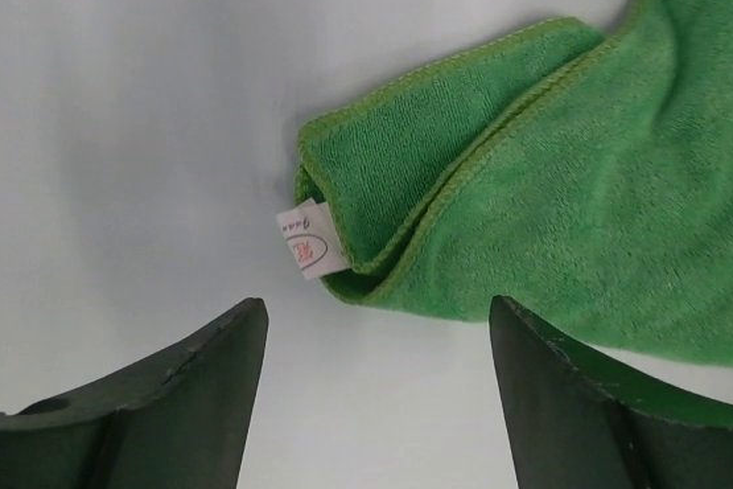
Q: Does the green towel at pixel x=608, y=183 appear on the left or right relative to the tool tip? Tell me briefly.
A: Going by the photo, right.
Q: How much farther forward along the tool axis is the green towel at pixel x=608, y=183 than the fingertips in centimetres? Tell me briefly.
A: 5.8 centimetres or so.
